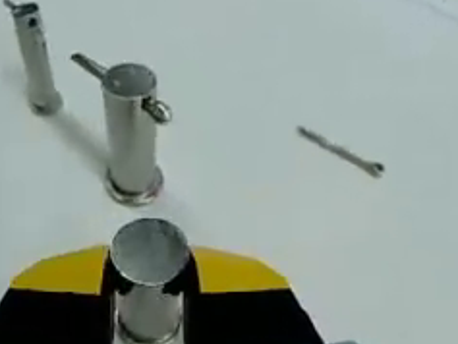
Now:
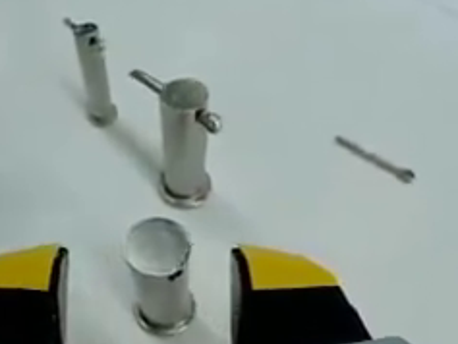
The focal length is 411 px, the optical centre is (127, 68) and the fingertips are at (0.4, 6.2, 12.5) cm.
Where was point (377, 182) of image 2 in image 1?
[343, 174]
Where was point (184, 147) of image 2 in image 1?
[132, 139]
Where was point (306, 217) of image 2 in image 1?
[266, 213]
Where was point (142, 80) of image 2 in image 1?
[84, 64]
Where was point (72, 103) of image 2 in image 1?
[15, 92]
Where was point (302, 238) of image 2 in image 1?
[255, 237]
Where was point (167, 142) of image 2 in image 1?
[112, 133]
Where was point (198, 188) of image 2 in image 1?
[148, 184]
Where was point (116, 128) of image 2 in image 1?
[61, 118]
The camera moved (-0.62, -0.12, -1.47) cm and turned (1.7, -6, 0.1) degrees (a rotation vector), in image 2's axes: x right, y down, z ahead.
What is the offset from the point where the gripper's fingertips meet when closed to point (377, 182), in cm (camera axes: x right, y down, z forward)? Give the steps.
Same point in image 1: (343, 174)
Lens distortion: too large to triangulate
Depth by eye ≈ 18.2 cm
Right of the camera ≈ 13.2 cm
Down from the camera ≈ 6.0 cm
Offset = (right, down, depth) - fingertips = (13.2, 6.0, 18.2) - (0.4, 6.2, 12.5) = (12.8, -0.2, 5.7) cm
Would closing now pinch that exact spot? no
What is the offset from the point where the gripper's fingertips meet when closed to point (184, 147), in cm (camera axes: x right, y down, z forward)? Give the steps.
Same point in image 1: (132, 139)
Lens distortion: too large to triangulate
Depth by eye ≈ 16.6 cm
Right of the camera = (x - centre x) · depth / focal length = (184 - 127) · 16.6 / 411 = 2.3 cm
Down from the camera = (y - centre y) · depth / focal length = (147 - 68) · 16.6 / 411 = 3.2 cm
Offset = (right, down, depth) - fingertips = (2.3, 3.2, 16.6) - (0.4, 6.2, 12.5) = (1.9, -3.0, 4.1) cm
Would closing now pinch that exact spot? no
